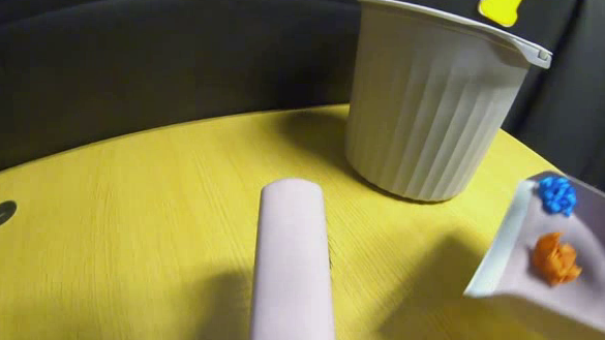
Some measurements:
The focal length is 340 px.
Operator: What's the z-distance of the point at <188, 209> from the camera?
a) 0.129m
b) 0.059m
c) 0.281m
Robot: c) 0.281m
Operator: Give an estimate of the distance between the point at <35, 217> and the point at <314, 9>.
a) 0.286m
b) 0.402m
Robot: b) 0.402m
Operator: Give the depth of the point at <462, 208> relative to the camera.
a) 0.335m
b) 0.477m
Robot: a) 0.335m
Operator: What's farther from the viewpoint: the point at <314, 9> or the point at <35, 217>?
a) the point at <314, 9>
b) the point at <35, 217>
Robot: a) the point at <314, 9>
